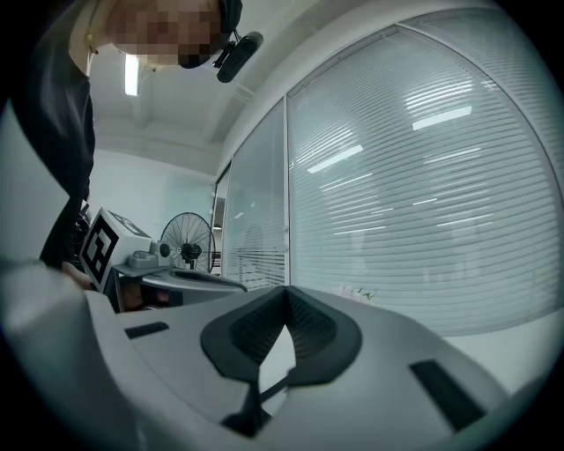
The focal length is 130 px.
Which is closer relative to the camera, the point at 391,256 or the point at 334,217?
the point at 391,256

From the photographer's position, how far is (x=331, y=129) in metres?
0.500

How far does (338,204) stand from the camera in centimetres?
47.2

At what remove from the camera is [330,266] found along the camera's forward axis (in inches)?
18.59

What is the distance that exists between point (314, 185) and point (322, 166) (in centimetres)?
8.7

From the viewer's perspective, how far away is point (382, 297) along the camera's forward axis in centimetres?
31.7

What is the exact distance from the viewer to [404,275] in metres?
0.286

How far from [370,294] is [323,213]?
33.3cm

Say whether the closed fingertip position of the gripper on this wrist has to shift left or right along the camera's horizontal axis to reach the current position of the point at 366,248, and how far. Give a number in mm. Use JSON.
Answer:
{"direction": "right", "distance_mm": 270}

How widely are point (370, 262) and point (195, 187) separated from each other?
217.3cm

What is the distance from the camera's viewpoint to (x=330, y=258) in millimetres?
478

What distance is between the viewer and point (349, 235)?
0.434m

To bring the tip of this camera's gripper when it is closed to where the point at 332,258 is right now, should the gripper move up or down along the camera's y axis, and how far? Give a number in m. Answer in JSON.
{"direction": "down", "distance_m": 0.082}

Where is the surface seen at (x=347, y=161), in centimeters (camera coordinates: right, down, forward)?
(23.8, -23.0, 44.9)

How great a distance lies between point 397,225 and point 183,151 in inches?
102.09

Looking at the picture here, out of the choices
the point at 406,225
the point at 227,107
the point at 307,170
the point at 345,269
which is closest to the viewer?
the point at 406,225

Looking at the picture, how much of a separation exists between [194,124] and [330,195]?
8.152ft

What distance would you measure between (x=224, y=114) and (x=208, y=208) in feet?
4.692

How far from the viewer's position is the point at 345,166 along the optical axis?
1.498ft

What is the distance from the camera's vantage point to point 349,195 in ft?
1.453

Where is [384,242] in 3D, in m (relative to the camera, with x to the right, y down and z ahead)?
(0.303, 0.061, 0.344)

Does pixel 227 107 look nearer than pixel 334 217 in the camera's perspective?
No

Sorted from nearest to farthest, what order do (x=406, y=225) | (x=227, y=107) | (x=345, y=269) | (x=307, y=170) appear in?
(x=406, y=225) → (x=345, y=269) → (x=307, y=170) → (x=227, y=107)

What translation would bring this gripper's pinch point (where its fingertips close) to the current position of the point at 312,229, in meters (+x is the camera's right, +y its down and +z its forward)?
(0.124, -0.024, 0.441)

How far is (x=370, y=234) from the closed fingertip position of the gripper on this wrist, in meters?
0.393

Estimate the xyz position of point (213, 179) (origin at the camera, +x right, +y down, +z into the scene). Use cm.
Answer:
(-109.9, -67.3, 186.9)

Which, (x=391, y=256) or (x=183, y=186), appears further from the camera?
(x=183, y=186)
